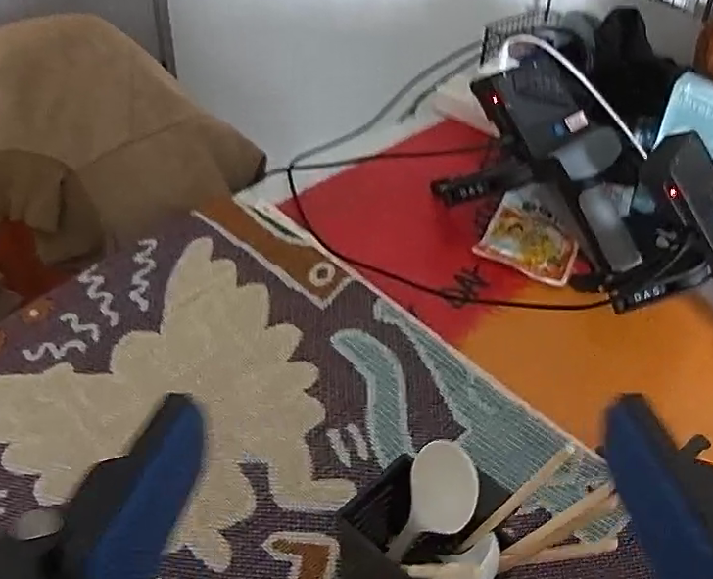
Prompt: Which of these is closer to the viewer: the black perforated utensil holder at (388, 566) or the surface at (625, 94)?
Response: The black perforated utensil holder at (388, 566), it seems.

Prompt: Which of these is closer to the viewer: the tan chair at (6, 192) or the white spoon at (442, 493)?
Response: The white spoon, it seems.

Prompt: Which of these is closer to the viewer: the surface at (450, 341) or the surface at (522, 431)?
Response: The surface at (522, 431), it seems.

Prompt: Which of these is closer to the viewer: the surface at (645, 271) or the surface at (67, 487)?
Response: The surface at (67, 487), it seems.

